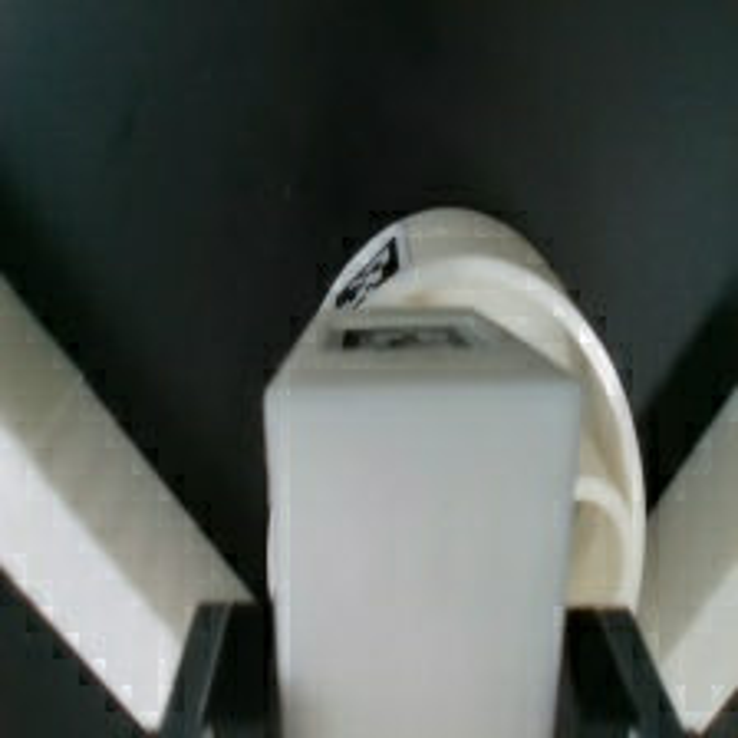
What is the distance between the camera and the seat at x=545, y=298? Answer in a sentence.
The depth of the seat at x=545, y=298 is 13.6 centimeters.
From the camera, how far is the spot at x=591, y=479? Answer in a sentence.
From where the picture was taken, the spot at x=591, y=479 is about 14.6 centimeters away.
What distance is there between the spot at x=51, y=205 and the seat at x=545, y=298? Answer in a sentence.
The segment joining the spot at x=51, y=205 and the seat at x=545, y=298 has a length of 13.9 centimeters.
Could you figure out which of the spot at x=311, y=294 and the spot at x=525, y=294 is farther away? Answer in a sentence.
Looking at the spot at x=311, y=294 and the spot at x=525, y=294, the one further back is the spot at x=311, y=294.
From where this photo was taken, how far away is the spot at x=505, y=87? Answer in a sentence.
Looking through the camera, the spot at x=505, y=87 is about 14.5 centimeters away.
